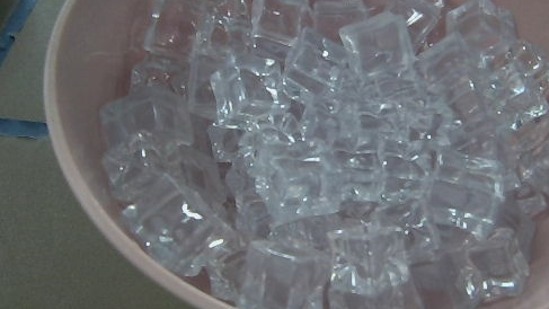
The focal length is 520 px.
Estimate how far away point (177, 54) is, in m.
0.215
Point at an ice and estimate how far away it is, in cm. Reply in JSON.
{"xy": [285, 273], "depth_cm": 16.3}
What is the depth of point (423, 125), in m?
0.209
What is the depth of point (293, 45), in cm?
22.6
